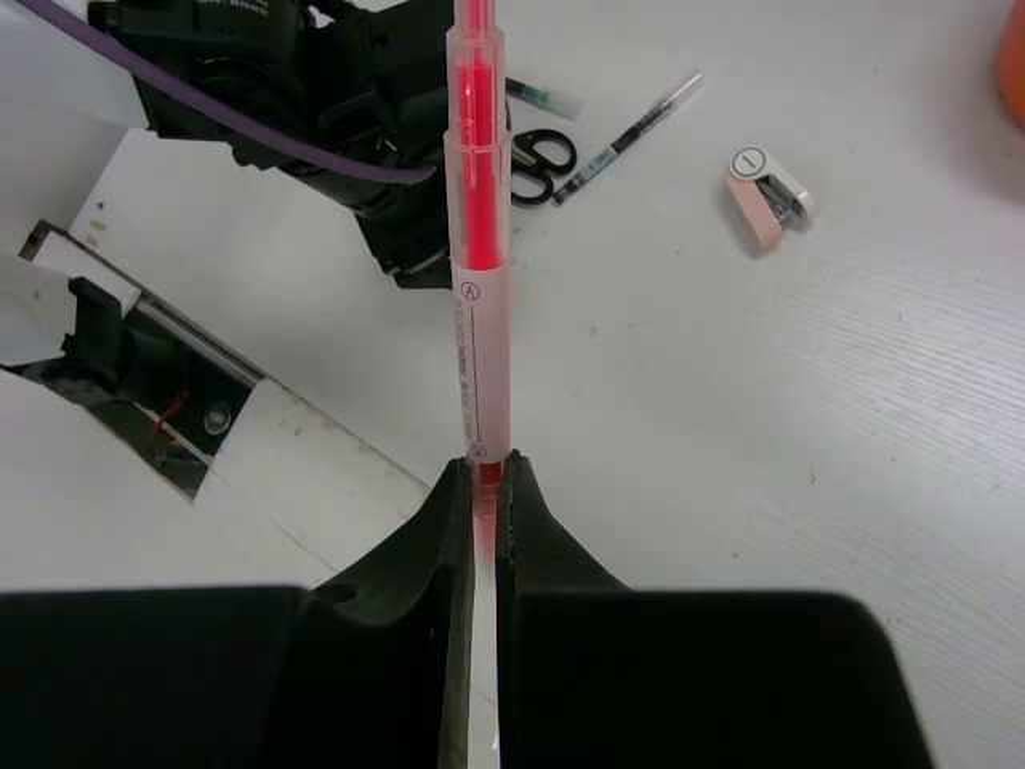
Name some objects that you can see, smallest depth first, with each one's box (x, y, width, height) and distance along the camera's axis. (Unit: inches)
1. pink stapler: [727, 147, 90, 105], 16.3 in
2. clear black pen: [553, 72, 150, 135], 18.7 in

